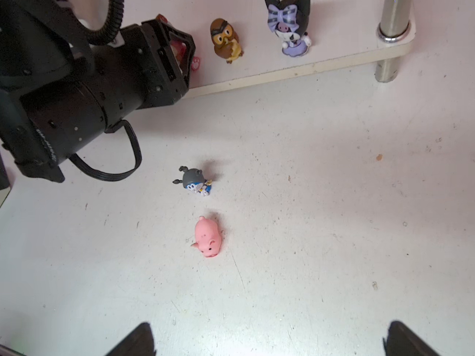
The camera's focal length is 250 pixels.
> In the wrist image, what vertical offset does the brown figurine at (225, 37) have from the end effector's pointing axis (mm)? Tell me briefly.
Jog 113 millimeters up.
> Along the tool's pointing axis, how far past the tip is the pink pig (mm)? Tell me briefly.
201 millimeters from the fingertips.
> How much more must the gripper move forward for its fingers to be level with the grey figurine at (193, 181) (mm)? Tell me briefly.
239 millimeters or so.
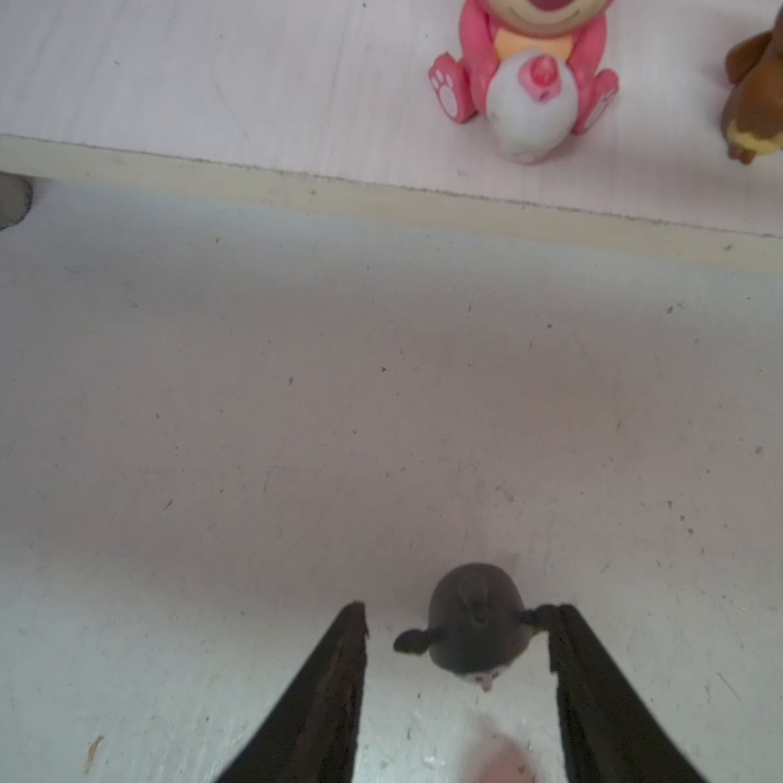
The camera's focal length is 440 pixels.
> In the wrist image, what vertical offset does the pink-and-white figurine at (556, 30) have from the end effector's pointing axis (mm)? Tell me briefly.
Jog 109 millimeters up.
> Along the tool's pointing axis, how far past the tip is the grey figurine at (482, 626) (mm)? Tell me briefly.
13 millimeters from the fingertips.
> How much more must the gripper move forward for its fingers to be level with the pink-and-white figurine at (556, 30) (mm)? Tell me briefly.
57 millimeters or so.
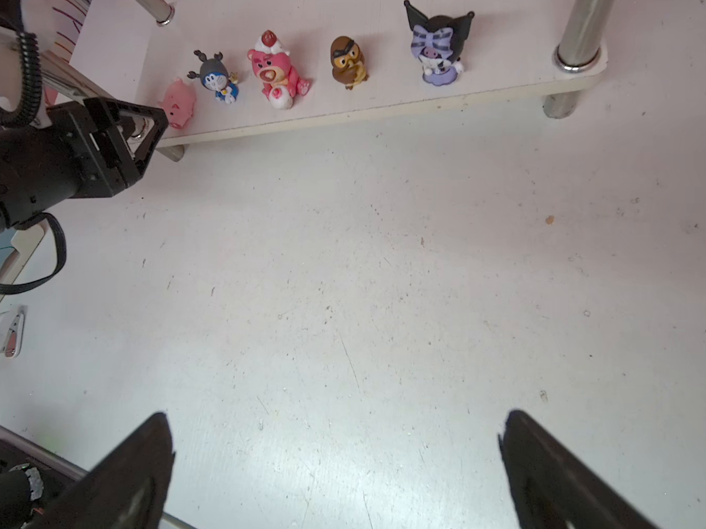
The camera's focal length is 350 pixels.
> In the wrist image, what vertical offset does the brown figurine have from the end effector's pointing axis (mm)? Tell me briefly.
Jog 64 millimeters up.
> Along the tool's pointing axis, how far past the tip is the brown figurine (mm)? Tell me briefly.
288 millimeters from the fingertips.
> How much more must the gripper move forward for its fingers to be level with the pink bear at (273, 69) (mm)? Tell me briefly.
296 millimeters or so.
